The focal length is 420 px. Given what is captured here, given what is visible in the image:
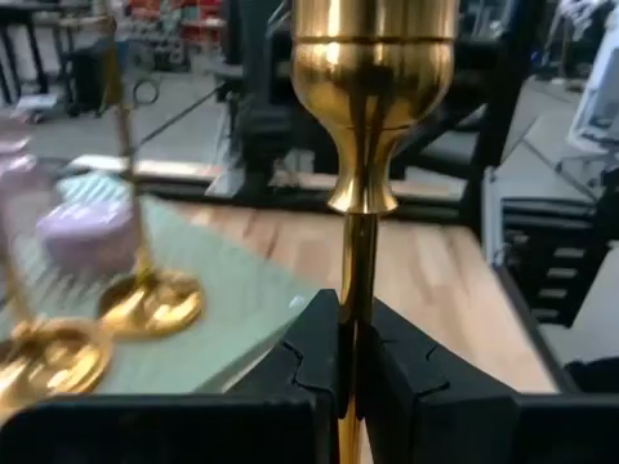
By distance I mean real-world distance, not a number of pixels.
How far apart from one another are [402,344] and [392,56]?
51 mm

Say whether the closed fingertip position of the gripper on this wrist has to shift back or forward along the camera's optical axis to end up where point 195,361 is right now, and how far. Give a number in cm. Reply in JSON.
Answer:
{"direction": "forward", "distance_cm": 12.3}

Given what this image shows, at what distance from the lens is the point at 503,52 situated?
0.563 meters

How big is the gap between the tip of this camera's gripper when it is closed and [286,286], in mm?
194

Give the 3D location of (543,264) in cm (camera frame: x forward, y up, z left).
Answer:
(69.7, -5.5, -39.2)

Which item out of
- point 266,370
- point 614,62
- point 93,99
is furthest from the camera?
point 93,99

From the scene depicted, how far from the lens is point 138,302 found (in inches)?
10.08

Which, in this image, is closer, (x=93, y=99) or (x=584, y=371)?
(x=584, y=371)

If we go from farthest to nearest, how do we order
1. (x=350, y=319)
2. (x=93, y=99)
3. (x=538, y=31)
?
1. (x=93, y=99)
2. (x=538, y=31)
3. (x=350, y=319)

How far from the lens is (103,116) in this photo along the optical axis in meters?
4.017

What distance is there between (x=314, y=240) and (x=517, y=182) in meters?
2.938

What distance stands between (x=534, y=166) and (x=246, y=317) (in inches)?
147.10

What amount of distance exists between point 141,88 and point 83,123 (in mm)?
1166

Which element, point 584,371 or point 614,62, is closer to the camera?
point 584,371

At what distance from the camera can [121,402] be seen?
35 mm

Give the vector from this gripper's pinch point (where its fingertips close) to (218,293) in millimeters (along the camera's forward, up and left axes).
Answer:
(178, -22, 72)

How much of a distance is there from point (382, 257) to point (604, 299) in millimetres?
1779

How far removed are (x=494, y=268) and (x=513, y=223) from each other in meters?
0.131

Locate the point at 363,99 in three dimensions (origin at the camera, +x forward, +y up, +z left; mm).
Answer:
(76, 24, -10)

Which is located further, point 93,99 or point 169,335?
point 93,99

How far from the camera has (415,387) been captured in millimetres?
61

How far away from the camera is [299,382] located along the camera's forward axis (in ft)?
0.201

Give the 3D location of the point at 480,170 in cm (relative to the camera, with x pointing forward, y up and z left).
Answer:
(64.4, 9.4, -26.3)

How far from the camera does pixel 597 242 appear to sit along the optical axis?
2.197ft

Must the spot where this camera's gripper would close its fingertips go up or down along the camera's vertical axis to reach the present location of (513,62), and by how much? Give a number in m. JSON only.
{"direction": "up", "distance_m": 0.250}

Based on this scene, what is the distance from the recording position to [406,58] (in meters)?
0.073

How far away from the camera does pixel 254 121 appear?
639 millimetres
